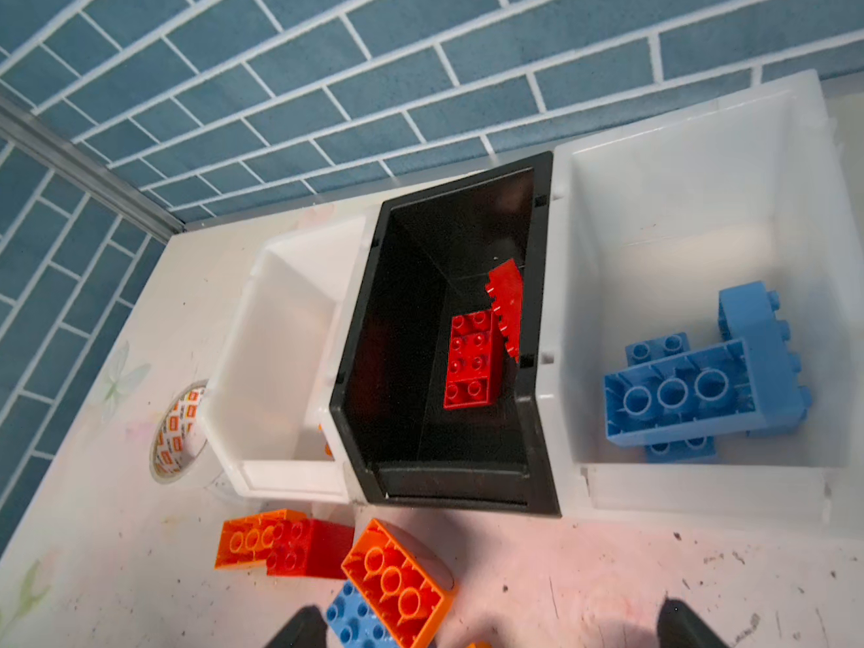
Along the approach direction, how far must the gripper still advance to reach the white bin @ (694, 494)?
86 mm

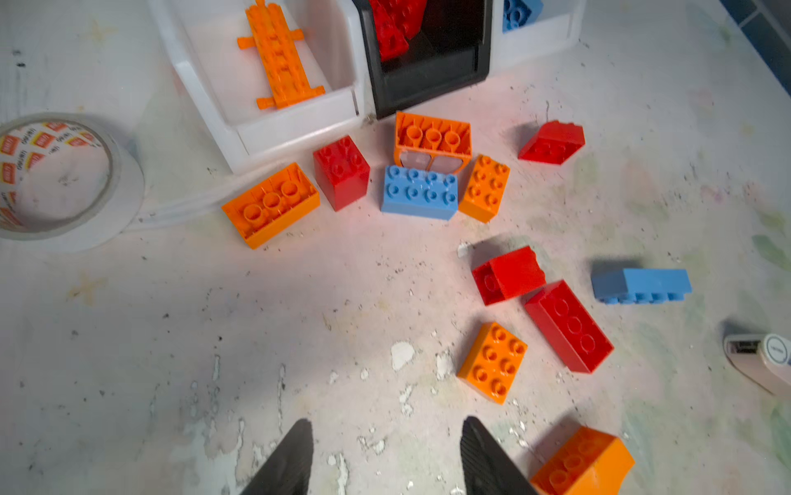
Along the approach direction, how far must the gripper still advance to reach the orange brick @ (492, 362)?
91 mm

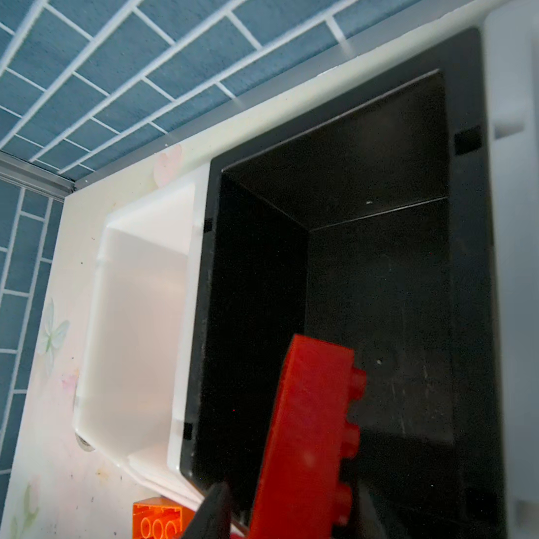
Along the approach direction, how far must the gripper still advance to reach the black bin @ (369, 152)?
93 mm

